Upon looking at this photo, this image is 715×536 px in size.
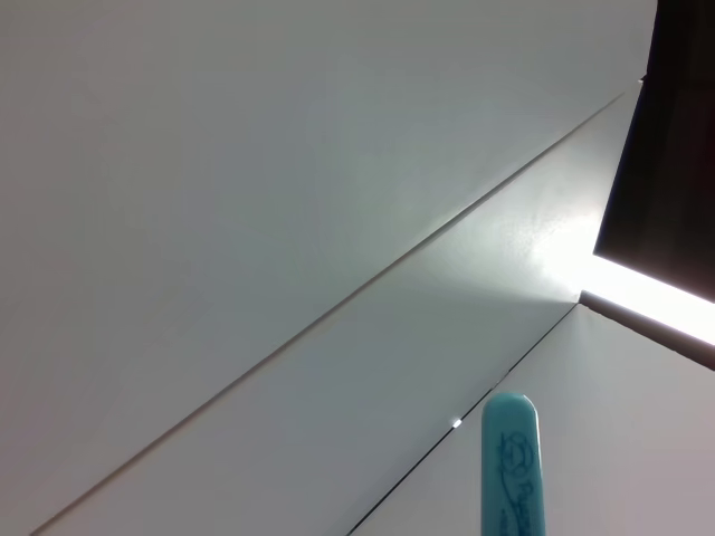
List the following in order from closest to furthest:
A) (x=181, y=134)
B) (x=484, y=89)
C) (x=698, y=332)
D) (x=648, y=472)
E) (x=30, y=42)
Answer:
(x=30, y=42) < (x=181, y=134) < (x=484, y=89) < (x=648, y=472) < (x=698, y=332)

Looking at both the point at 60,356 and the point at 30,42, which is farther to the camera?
the point at 60,356

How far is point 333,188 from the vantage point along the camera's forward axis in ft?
1.671

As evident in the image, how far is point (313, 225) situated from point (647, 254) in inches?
118.77

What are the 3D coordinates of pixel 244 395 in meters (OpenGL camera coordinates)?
(-0.084, -0.101, -0.547)

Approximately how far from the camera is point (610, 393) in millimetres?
993

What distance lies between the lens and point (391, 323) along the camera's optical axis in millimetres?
676

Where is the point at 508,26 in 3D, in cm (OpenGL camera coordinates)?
(13.6, 20.9, -58.5)

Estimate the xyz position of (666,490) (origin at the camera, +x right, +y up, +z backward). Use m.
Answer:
(0.402, -0.280, -0.871)

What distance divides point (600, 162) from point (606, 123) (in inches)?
2.61

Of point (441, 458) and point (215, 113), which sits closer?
point (215, 113)

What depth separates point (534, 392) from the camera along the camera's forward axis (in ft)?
3.294

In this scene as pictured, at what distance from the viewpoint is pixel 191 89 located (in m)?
0.381

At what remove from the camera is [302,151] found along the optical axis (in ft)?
1.532

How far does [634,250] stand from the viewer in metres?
3.223

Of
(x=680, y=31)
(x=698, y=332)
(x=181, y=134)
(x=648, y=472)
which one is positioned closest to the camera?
(x=181, y=134)

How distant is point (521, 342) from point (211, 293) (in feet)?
2.142

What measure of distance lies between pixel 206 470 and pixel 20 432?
184mm

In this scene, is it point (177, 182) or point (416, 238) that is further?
point (416, 238)

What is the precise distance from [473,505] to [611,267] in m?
2.648

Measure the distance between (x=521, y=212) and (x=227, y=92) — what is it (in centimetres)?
47.5

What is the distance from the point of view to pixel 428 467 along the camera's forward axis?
3.025ft

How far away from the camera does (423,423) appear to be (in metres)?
0.867
